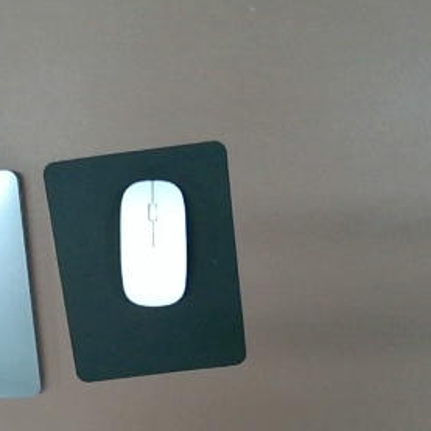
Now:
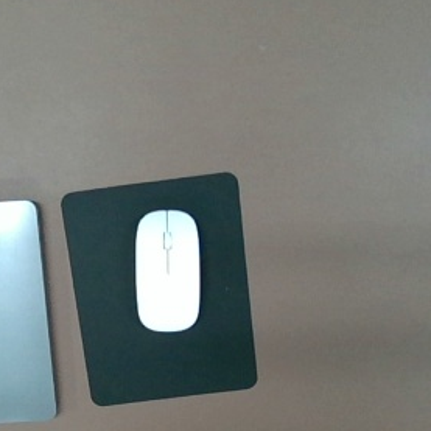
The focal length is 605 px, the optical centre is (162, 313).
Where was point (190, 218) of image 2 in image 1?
[176, 189]
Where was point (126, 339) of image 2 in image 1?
[112, 314]
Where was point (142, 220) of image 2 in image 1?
[127, 190]
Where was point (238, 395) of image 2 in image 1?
[227, 371]
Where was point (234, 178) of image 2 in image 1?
[222, 147]
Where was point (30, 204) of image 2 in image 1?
[11, 174]
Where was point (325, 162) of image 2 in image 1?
[317, 130]
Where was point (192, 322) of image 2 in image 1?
[178, 296]
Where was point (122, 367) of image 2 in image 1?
[107, 343]
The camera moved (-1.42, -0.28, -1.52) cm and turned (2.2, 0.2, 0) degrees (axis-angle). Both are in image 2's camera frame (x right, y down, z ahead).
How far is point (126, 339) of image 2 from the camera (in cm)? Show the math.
In image 1: (112, 314)
Lens distortion: small
With the camera's turn undone = (112, 314) rotated by (-2.2, -0.2, 0) degrees = (110, 337)
Disparity in x = 110 - 126 = -16 px
Pixels from centre = 110 - 162 = -52 px
Depth = (focal length * move right - pixels from centre * move ahead) / disparity = (605 * (-1.42) - (-52) * (-1.52)) / (-16) = (-859.1 - 79.04) / (-16) = -938.14 / (-16) = 58.6 cm
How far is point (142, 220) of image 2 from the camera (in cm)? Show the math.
In image 1: (127, 190)
Lens distortion: small
With the camera's turn undone = (127, 190) rotated by (-2.2, -0.2, 0) degrees = (125, 214)
Disparity in x = 125 - 142 = -17 px
Pixels from centre = 125 - 162 = -37 px
Depth = (focal length * move right - pixels from centre * move ahead) / disparity = (605 * (-1.42) - (-37) * (-1.52)) / (-17) = (-859.1 - 56.24) / (-17) = -915.34 / (-17) = 53.8 cm
